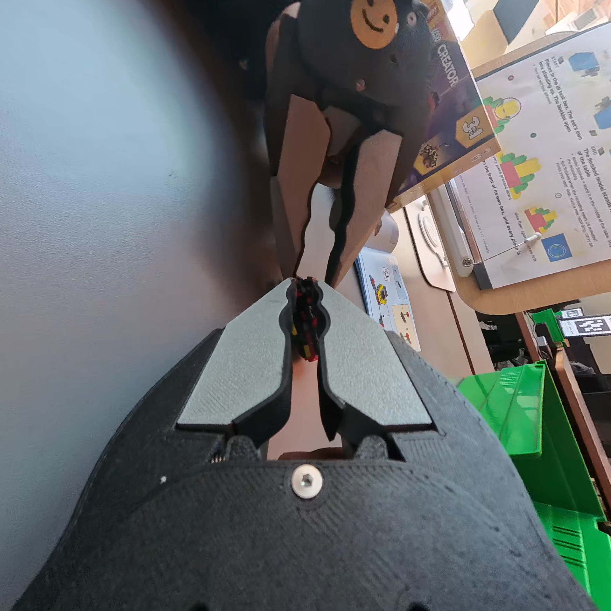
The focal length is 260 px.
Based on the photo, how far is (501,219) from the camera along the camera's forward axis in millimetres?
339

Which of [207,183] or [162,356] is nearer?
[162,356]

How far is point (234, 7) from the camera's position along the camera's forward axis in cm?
19.4

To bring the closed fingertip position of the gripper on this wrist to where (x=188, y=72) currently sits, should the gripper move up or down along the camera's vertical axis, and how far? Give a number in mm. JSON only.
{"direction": "up", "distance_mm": 154}

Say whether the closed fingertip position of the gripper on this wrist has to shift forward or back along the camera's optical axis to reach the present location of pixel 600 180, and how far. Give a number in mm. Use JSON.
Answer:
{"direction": "forward", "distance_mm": 159}

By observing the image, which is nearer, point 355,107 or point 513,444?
point 355,107

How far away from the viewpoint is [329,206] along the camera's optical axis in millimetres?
271

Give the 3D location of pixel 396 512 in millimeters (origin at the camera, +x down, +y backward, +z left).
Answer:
(37, -46, -16)

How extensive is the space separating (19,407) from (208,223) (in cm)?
12.0

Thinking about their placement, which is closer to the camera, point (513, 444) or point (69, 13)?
point (69, 13)

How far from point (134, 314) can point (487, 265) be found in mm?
392

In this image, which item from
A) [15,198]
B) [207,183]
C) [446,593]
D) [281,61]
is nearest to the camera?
[446,593]

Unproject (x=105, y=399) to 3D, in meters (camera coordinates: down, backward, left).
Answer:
(0.038, -0.104, 0.081)

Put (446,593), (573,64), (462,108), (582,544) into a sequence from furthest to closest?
(573,64) → (582,544) → (462,108) → (446,593)

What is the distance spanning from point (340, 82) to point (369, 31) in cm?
2.8

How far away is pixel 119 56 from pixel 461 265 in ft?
1.233

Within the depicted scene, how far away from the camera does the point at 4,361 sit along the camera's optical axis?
0.292ft

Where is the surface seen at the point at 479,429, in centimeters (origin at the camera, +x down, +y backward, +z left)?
(3.1, -6.3, -4.3)

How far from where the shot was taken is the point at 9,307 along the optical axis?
0.093m

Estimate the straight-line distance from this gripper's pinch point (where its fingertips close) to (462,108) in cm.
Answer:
29.3

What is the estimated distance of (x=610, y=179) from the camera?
309 mm

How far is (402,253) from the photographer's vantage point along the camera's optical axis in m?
0.380

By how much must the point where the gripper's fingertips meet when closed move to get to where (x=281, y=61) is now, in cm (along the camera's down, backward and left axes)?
(-10.9, 2.4, 1.2)

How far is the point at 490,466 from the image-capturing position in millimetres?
56

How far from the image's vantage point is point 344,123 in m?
0.158

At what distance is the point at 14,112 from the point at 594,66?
1.876ft

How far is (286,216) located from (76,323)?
0.359 ft
